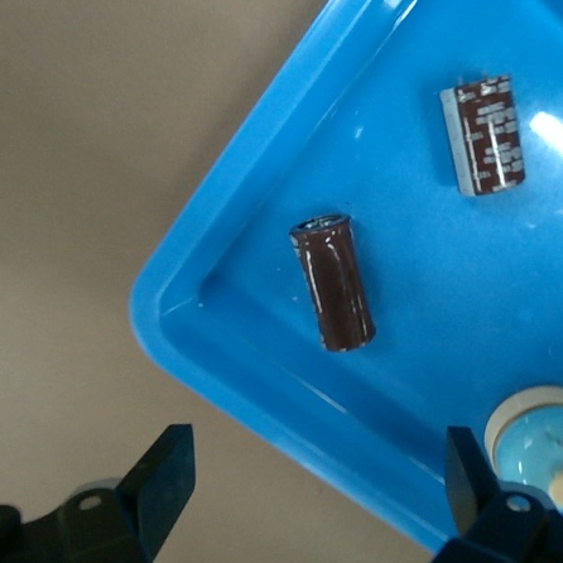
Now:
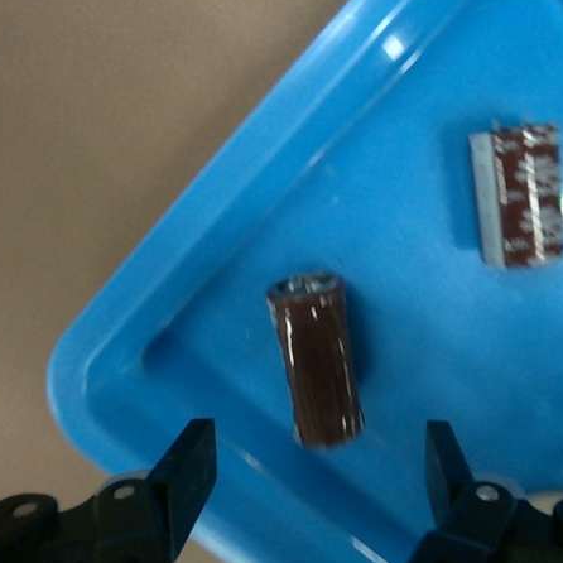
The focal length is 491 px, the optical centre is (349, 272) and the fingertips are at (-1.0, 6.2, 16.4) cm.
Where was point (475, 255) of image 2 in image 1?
[454, 188]
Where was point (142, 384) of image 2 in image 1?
[200, 312]
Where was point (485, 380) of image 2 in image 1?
[474, 293]
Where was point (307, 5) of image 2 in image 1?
out of view
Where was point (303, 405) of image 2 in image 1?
[325, 320]
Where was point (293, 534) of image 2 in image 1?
[326, 425]
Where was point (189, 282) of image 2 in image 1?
[231, 226]
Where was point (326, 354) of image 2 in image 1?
[339, 275]
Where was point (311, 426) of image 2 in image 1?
[333, 335]
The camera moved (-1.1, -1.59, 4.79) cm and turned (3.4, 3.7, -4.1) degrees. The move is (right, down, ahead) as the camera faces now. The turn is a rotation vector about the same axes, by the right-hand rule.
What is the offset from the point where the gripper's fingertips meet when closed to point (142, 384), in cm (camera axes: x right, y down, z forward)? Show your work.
In image 1: (200, 312)
Lens distortion: small
Without the rotation = (200, 312) rotated by (-3.4, -3.7, 4.1) degrees = (160, 330)
Parallax in y = 330 - 384 = -54 px
Pixels from centre = 330 - 272 = 58 px
Depth = (focal length × move down - pixels from centre × move ahead) / parallax = (491 × (-1.59) - 58 × 4.79) / (-54) = (-780.69 - 277.82) / (-54) = -1058.51 / (-54) = 19.6 cm
Right of the camera = (x - centre x) × depth / focal length = (142 - 349) × 19.6 / 491 = -8.3 cm
Down from the camera = (y - centre y) × depth / focal length = (384 - 272) × 19.6 / 491 = 4.5 cm
Offset = (right, down, depth) - fingertips = (-8.3, 4.5, 19.6) - (-1.0, 6.2, 16.4) = (-7.3, -1.7, 3.2) cm
If I closed now, would that point be between the fingertips? no
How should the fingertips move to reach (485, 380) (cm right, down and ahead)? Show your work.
In image 1: (474, 293)
Lens distortion: small
Without the rotation = (474, 293) rotated by (-3.4, -3.7, 4.1) degrees = (438, 329)
Parallax in y = 329 - 380 = -51 px
Pixels from centre = 329 - 272 = 57 px
Depth = (focal length × move down - pixels from centre × move ahead) / parallax = (491 × (-1.59) - 57 × 4.79) / (-51) = (-780.69 - 273.03) / (-51) = -1053.72 / (-51) = 20.7 cm
Right of the camera = (x - centre x) × depth / focal length = (485 - 349) × 20.7 / 491 = 5.7 cm
Down from the camera = (y - centre y) × depth / focal length = (380 - 272) × 20.7 / 491 = 4.6 cm
Offset = (right, down, depth) - fingertips = (5.7, 4.6, 20.7) - (-1.0, 6.2, 16.4) = (6.7, -1.6, 4.3) cm
If I closed now, would that point be between the fingertips? no
